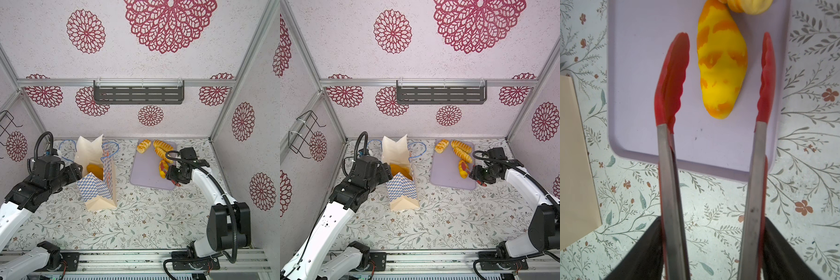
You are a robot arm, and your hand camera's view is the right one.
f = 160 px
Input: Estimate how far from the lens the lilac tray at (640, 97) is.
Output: ~26.0 cm.
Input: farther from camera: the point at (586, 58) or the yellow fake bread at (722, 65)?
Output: The point at (586, 58).
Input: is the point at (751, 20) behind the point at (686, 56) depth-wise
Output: Yes.
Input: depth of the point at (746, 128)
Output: ~19.8 cm.
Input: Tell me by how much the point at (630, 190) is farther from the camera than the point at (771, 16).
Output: ~11.8 cm.
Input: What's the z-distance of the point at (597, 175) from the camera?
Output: ~32.2 cm.
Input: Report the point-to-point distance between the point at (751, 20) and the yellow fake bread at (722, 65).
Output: ~7.4 cm.
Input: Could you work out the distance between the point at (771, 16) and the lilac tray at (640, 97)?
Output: ~21.1 cm.
